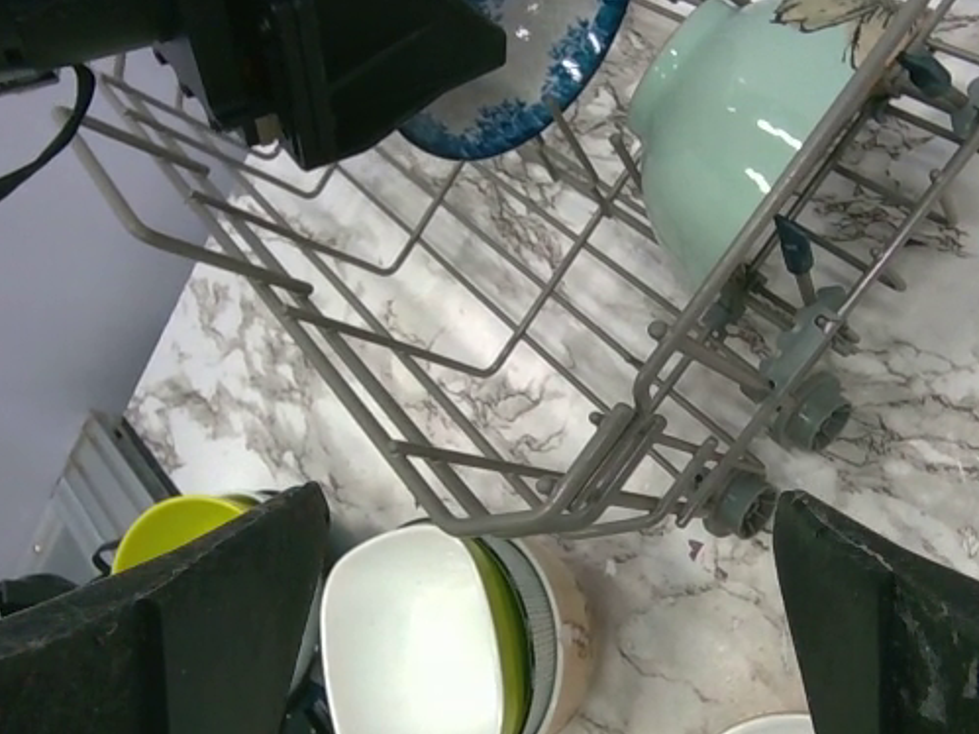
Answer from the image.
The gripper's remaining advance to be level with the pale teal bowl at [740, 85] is 14.1 cm.
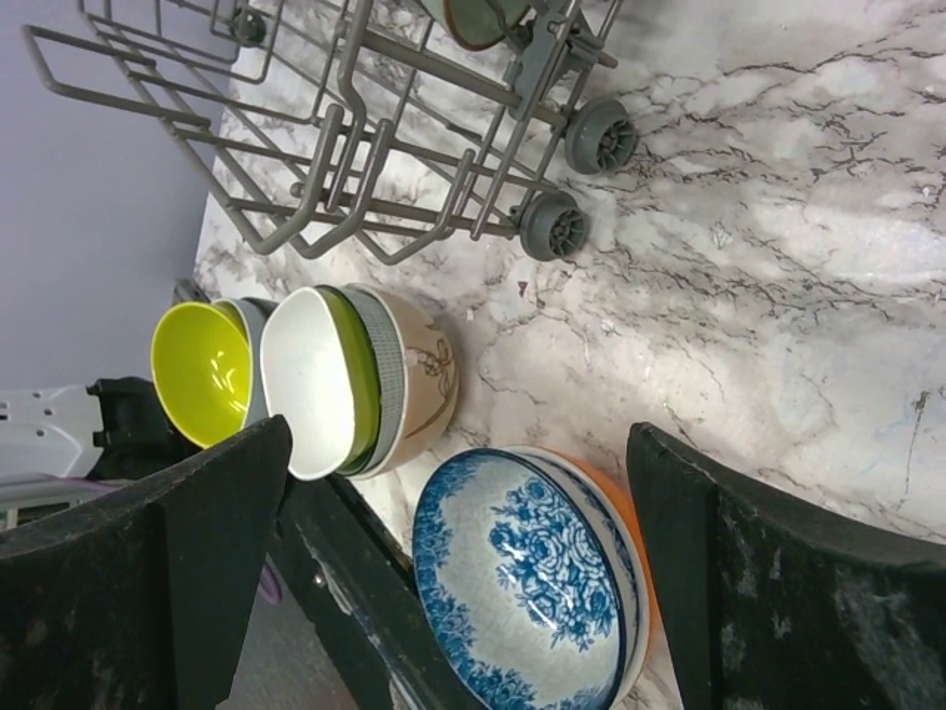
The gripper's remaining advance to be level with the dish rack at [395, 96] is 33.8 cm.
